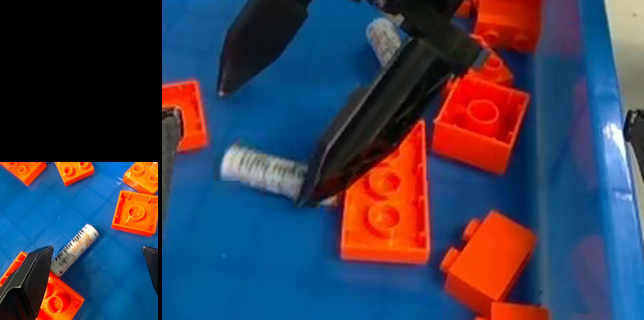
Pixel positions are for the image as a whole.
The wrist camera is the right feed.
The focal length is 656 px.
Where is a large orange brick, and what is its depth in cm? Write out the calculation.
Location: (387, 206)
Endpoints: (344, 193), (427, 193)
Span in the image = 427 - 344 = 83 px
Actual span: about 2.9 cm
Distance = focal length * actual span / span in the image = 656 * 2.9 / 83 = 22.9 cm
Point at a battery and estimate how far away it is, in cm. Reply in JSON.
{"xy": [259, 170], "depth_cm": 24.5}
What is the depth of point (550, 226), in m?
0.224
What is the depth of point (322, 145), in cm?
23.0
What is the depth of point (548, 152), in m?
0.243
